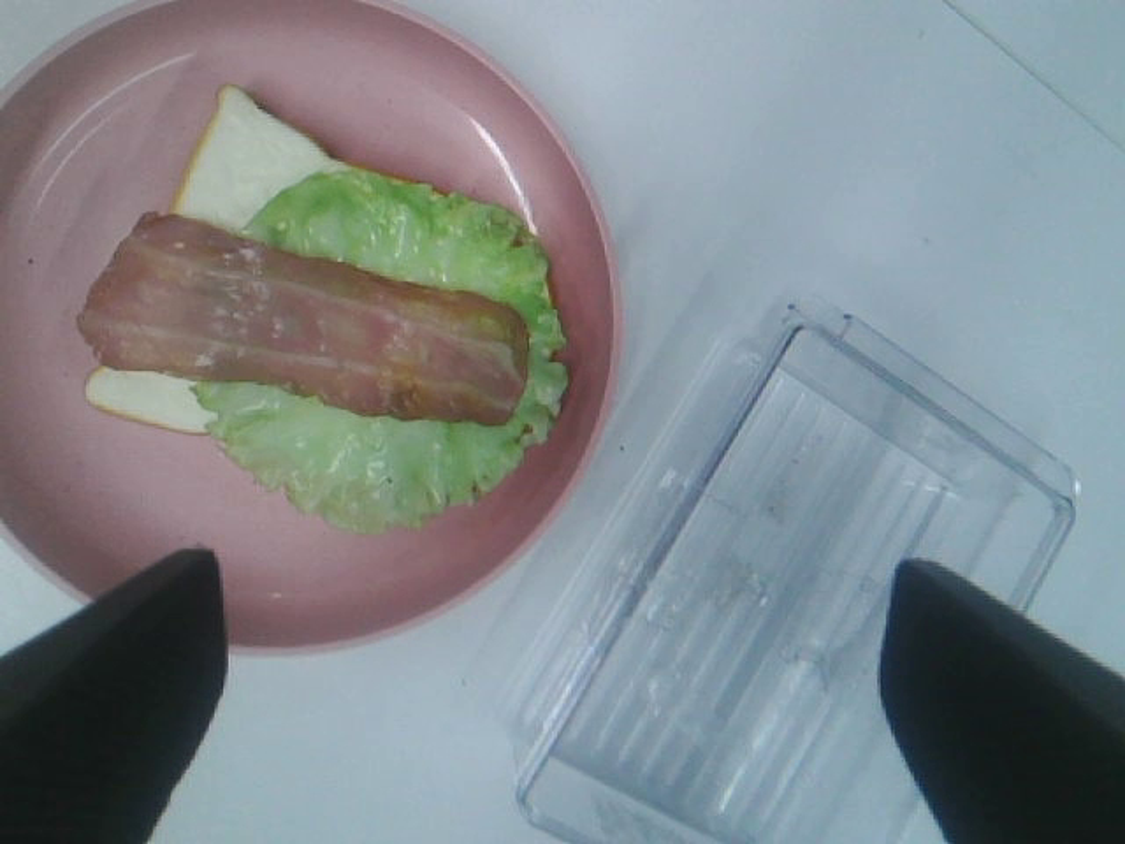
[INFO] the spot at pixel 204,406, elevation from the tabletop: 27 millimetres
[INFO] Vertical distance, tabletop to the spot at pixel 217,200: 24 millimetres
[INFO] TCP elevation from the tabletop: 198 millimetres
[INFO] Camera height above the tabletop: 313 millimetres
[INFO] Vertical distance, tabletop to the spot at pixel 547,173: 18 millimetres
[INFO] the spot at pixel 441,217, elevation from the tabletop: 27 millimetres
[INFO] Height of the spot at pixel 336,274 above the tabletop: 33 millimetres
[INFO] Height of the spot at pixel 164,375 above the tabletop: 25 millimetres
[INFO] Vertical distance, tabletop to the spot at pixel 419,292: 32 millimetres
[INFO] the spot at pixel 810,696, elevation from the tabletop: 0 millimetres
